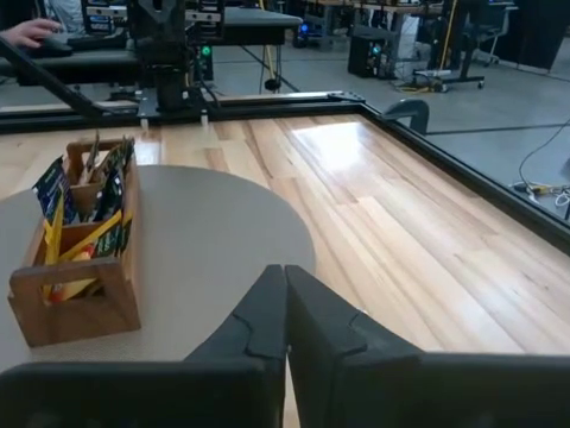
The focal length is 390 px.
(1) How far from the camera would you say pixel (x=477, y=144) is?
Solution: 3.23 metres
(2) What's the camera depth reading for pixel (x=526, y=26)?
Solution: 5.08 metres
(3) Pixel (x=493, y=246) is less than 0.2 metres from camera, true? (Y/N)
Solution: N
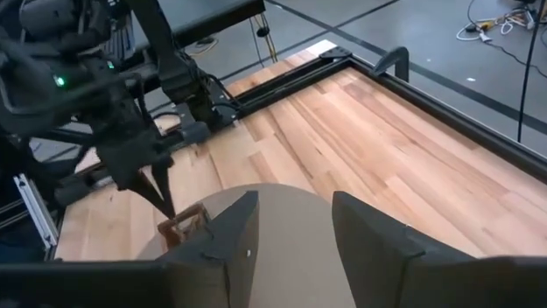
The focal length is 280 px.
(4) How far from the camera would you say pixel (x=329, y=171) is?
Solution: 0.48 metres
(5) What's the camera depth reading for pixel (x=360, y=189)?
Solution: 0.44 metres
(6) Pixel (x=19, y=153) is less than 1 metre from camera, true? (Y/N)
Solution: Y
